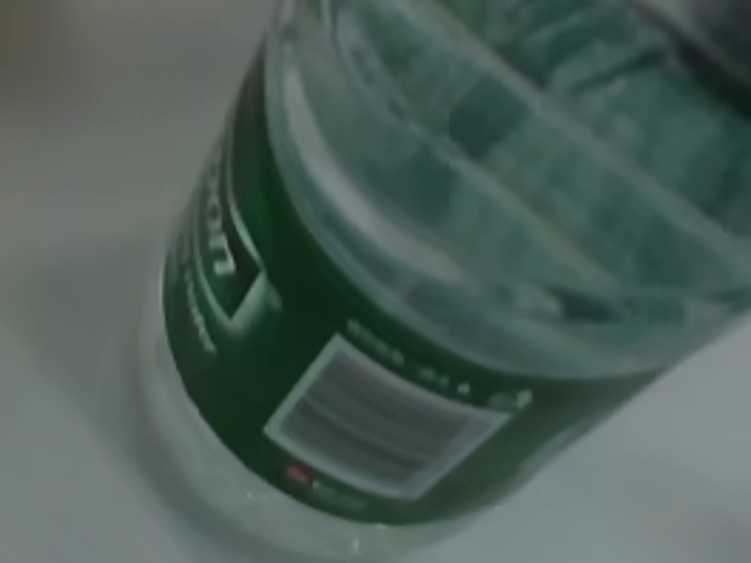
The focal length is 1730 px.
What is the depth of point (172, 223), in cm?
26.3
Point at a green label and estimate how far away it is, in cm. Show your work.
Position in the image: (263, 362)
Edges: (189, 216), (521, 480)
Size in the image = sqrt((521 - 189)**2 + (480 - 216)**2) = 424 px
Physical size ~ 5.2 cm
Distance = focal length * physical size / size in the image = 1730 * 5.2 / 424 = 21.2 cm
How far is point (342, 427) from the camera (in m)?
0.20
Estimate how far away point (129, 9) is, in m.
0.27
